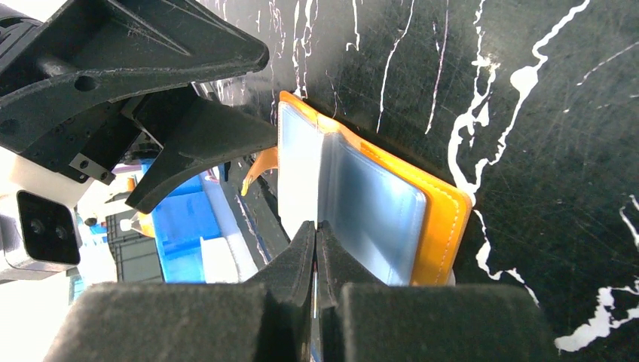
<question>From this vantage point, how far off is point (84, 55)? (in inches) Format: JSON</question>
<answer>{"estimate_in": 5.8}</answer>
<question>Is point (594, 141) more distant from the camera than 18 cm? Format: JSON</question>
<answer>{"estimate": false}</answer>
